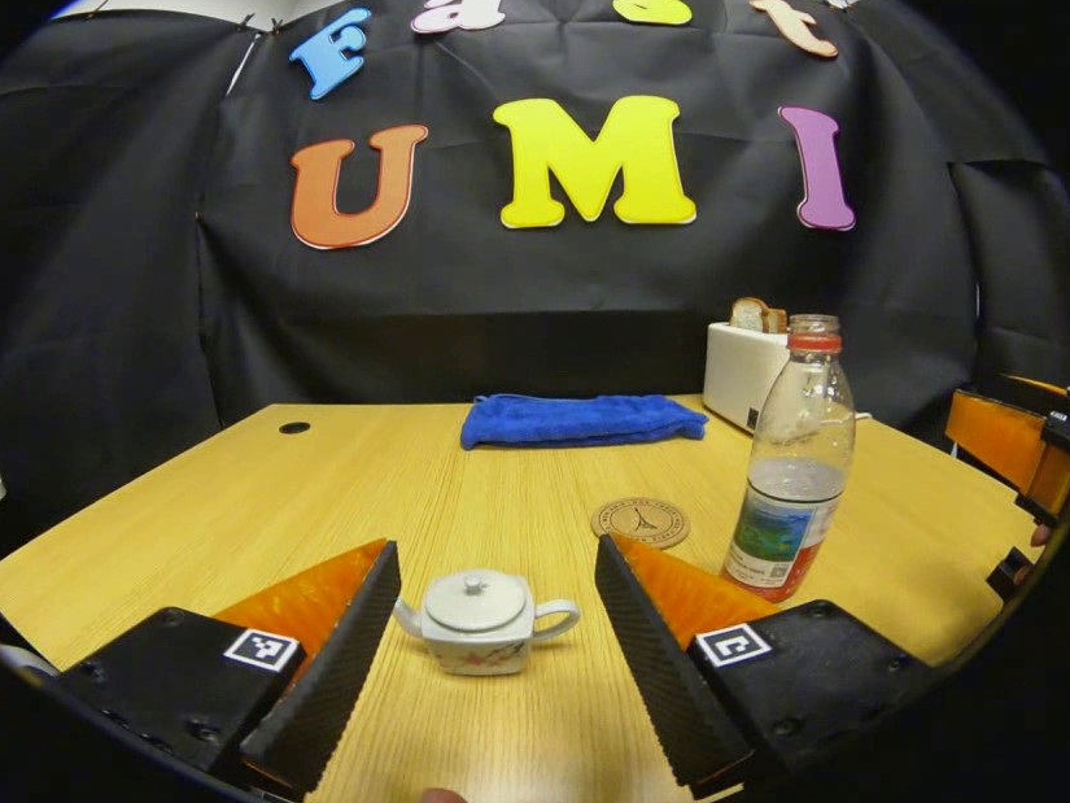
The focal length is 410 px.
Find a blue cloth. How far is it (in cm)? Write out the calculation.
Pixel: (509, 420)
Endpoints: (464, 422), (707, 416)
Size in pixels = √((707 − 464)² + (422 − 416)²) = 243 px
Physical size ≈ 34.7 cm
Distance from the camera = focal length × physical size / size in pixels = 410 × 34.7 / 243 = 58.5 cm
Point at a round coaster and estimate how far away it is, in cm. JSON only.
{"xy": [641, 518], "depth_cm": 34.1}
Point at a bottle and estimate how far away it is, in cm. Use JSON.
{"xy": [808, 417], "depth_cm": 16.7}
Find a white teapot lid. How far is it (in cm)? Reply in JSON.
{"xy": [474, 598], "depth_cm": 17.4}
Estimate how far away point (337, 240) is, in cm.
72.6
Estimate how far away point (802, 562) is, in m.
0.18
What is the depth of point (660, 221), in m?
0.62
